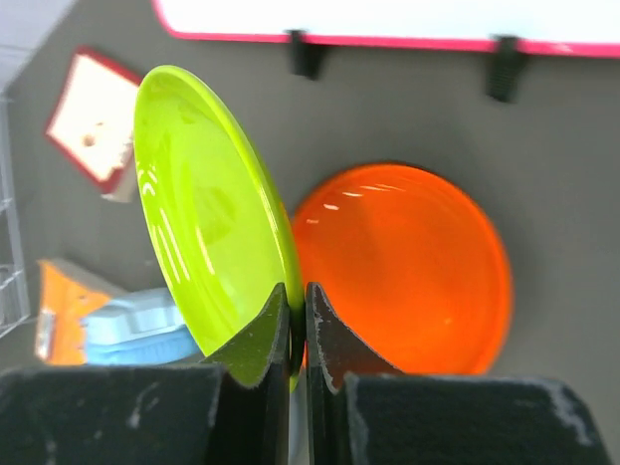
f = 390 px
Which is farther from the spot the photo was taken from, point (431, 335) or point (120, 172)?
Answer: point (120, 172)
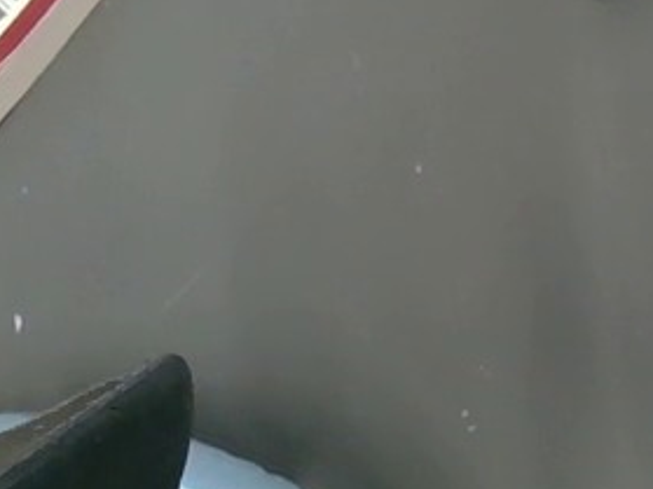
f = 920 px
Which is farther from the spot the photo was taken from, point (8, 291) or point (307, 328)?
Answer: point (8, 291)
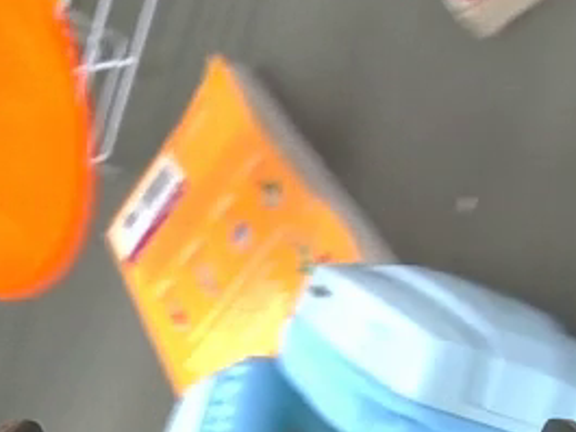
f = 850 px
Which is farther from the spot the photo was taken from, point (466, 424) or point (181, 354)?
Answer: point (181, 354)
